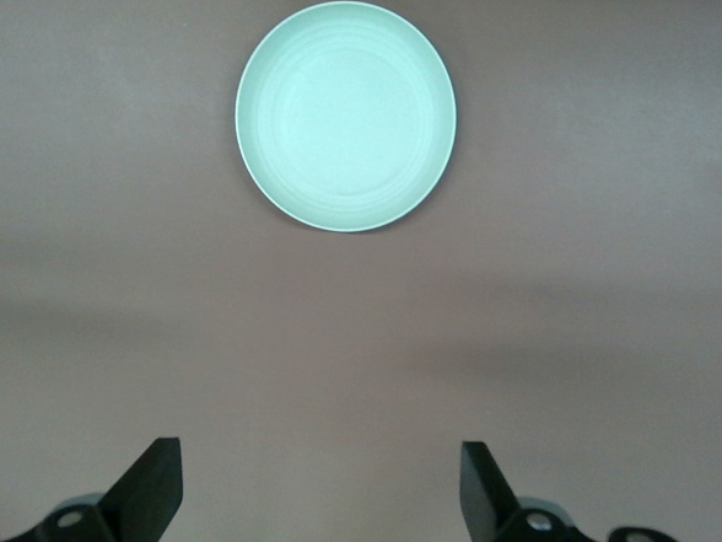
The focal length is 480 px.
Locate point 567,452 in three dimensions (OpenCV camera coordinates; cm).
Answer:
(25.7, 22.6, 58.5)

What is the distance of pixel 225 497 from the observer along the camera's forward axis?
0.596 metres

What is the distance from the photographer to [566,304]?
1.799ft

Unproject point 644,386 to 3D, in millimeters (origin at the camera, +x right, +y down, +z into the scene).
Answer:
(341, 139, 568)

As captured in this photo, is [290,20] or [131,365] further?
[131,365]

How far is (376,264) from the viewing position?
0.538 meters

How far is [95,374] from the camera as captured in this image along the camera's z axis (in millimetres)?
562

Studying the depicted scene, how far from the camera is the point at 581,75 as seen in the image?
0.500 m

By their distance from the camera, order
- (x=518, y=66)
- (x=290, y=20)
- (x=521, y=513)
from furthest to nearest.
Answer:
(x=518, y=66)
(x=290, y=20)
(x=521, y=513)

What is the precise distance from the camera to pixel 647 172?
521 millimetres

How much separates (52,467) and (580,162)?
0.730 meters

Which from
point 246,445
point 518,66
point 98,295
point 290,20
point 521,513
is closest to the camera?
point 521,513

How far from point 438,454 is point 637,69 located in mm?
487

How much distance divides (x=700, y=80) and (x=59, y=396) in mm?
808

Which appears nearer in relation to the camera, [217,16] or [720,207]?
[217,16]

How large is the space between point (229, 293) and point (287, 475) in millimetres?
243

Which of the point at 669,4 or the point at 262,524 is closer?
the point at 669,4

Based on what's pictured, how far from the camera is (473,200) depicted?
52.5 centimetres

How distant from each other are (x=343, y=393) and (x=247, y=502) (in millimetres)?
194

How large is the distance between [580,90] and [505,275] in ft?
0.693

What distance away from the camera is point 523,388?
1.863ft

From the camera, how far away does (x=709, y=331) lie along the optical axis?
0.555m

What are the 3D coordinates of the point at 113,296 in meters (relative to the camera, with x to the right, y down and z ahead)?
(-0.286, 0.030, 0.543)
